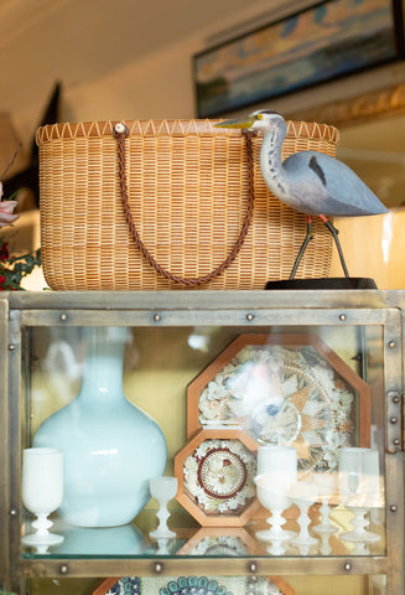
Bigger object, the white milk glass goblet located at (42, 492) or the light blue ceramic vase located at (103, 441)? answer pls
the light blue ceramic vase

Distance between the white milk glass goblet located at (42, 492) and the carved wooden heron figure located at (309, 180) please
~2 feet

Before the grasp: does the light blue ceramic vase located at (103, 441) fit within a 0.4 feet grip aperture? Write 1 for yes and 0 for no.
0

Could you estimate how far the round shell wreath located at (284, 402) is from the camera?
~6 feet

